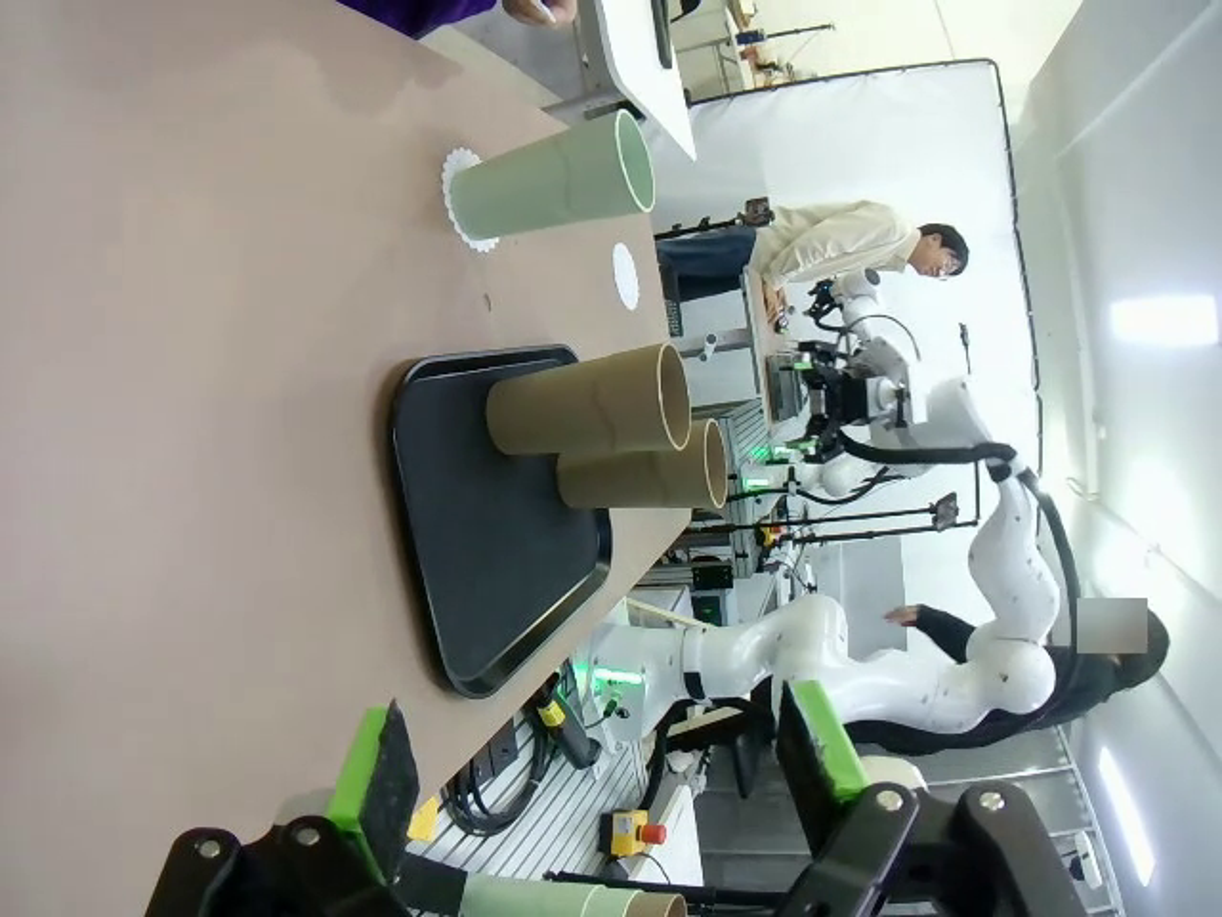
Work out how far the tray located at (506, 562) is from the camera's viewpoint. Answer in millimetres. Roughly 590 millimetres.
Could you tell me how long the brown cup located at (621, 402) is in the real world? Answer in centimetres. Roughly 16.9 centimetres.
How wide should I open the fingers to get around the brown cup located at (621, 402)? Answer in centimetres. Roughly 7.3 centimetres.
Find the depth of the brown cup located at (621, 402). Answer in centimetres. Roughly 51.9 centimetres.
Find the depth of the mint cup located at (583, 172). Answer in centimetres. Roughly 50.0 centimetres.
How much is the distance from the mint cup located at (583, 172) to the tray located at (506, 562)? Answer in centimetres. Roughly 32.9 centimetres.
